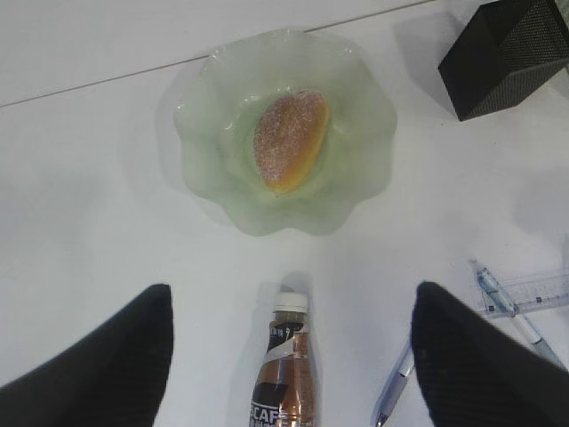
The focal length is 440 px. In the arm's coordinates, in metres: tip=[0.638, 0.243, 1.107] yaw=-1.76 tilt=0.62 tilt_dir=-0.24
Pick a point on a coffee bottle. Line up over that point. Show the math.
Coffee bottle: pixel (283, 393)
Spot straight below the gripper: (276, 310)
Gap right in the picture ~ 0.006 m
Gap up in the picture ~ -0.068 m
Picture right, in the arm's axes = (cos(yaw), sin(yaw)) = (cos(-1.76), sin(-1.76)) = (-0.188, -0.982)
Picture up, in the arm's axes = (-sin(yaw), cos(yaw)) = (0.982, -0.188)
Move = gap right * picture right + gap up * picture up = 0.006 * (-0.188, -0.982) + (-0.068) * (0.982, -0.188) = (-0.068, 0.007) m
Goal = tip + move = (0.638, 0.243) + (-0.068, 0.007) = (0.570, 0.250) m
Distance to move = sqrt((-0.068)**2 + 0.007**2) = 0.068 m
Lined up already (within 0.02 m)? 0.068 >= 0.02, so no
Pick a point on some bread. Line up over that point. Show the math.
Bread: pixel (291, 126)
Spot straight below the gripper: (276, 310)
Gap right in the picture ~ 0.010 m
Gap up in the picture ~ 0.169 m
Picture right, in the arm's axes = (cos(yaw), sin(yaw)) = (cos(-1.76), sin(-1.76)) = (-0.188, -0.982)
Picture up, in the arm's axes = (-sin(yaw), cos(yaw)) = (0.982, -0.188)
Move = gap right * picture right + gap up * picture up = 0.010 * (-0.188, -0.982) + 0.169 * (0.982, -0.188) = (0.164, -0.042) m
Goal = tip + move = (0.638, 0.243) + (0.164, -0.042) = (0.802, 0.201) m
Distance to move = sqrt(0.164**2 + (-0.042)**2) = 0.169 m
Lined up already (within 0.02 m)? 0.169 >= 0.02, so no
